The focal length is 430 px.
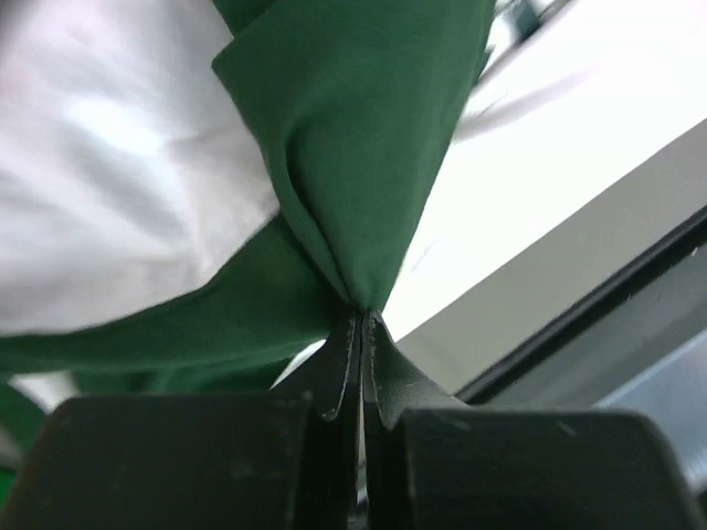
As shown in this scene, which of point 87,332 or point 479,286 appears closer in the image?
point 87,332

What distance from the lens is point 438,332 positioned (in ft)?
0.96

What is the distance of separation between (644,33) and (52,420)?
0.865 ft

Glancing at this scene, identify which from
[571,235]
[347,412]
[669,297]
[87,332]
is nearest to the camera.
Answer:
[347,412]

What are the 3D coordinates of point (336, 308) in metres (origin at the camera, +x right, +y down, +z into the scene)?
(-0.010, 0.019, 0.190)

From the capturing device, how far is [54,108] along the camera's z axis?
0.486ft

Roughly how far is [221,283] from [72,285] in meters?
0.06

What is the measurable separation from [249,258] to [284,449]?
0.17m

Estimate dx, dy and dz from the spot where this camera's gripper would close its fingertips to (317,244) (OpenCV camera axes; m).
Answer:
(-0.018, -0.028, 0.027)

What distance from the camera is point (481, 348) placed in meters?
0.32

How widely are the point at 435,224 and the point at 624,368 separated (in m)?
0.30

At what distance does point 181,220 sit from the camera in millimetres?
186

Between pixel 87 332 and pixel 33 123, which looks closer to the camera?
pixel 33 123

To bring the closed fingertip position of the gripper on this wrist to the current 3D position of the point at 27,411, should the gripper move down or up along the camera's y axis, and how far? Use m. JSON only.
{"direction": "down", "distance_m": 0.055}

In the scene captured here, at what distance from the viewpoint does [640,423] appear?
0.03 metres

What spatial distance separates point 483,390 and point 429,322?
0.371 ft

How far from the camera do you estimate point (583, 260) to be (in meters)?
0.30

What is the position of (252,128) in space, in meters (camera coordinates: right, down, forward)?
(-0.041, -0.053, 0.167)

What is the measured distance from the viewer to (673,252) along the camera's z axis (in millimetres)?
326

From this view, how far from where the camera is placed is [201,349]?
0.19 metres

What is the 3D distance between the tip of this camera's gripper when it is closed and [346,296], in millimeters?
28

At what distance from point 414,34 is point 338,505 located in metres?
0.15

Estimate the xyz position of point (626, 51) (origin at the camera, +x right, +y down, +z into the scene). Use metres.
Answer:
(0.129, -0.104, 0.206)

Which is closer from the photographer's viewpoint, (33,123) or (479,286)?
(33,123)

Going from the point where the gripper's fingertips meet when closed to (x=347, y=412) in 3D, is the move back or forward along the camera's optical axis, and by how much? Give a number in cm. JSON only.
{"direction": "back", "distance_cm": 7.9}

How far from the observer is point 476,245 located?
9.68 inches

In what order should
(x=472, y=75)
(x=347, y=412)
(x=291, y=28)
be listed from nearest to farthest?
(x=347, y=412) < (x=291, y=28) < (x=472, y=75)
